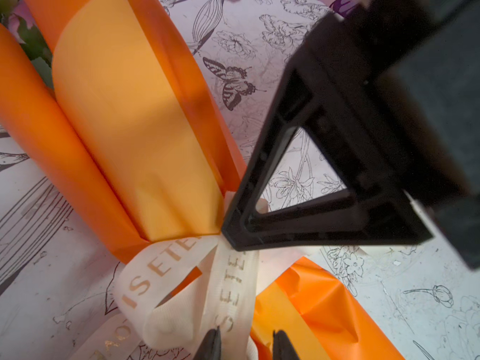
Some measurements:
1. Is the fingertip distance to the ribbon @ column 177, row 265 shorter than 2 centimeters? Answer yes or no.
No.
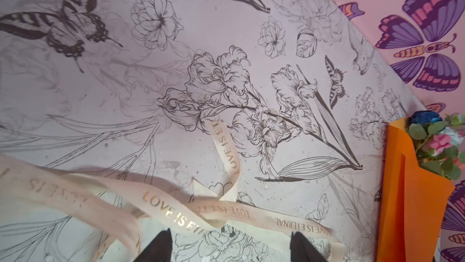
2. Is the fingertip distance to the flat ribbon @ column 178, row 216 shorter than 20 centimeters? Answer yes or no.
Yes.
